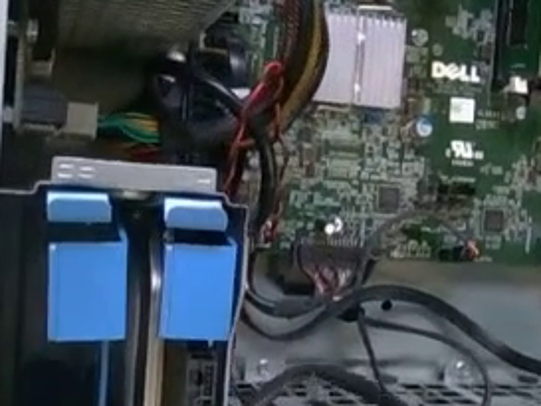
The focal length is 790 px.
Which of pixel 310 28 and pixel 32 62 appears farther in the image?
pixel 310 28

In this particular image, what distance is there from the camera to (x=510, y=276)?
0.415 m

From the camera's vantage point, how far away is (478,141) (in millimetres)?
393

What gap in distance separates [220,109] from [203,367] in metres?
0.117

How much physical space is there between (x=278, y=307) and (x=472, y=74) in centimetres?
14.8

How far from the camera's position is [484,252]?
0.397 meters

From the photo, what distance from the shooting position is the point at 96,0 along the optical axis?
24.2 centimetres

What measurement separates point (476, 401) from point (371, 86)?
15.1 cm

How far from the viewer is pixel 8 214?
0.208m

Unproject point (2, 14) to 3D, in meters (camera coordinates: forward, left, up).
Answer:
(0.184, 0.064, 0.045)

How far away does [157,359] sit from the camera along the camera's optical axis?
21.6 cm

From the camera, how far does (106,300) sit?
20.5 centimetres

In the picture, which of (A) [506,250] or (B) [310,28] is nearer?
(B) [310,28]

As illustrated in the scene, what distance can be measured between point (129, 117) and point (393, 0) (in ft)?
0.512

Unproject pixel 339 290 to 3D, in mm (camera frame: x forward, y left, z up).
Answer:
(366, -32, -41)

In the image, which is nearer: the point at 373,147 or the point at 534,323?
the point at 373,147

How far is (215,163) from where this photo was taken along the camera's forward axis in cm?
30.2

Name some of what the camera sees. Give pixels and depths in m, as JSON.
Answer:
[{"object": "disk", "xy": [82, 288], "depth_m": 0.203}]
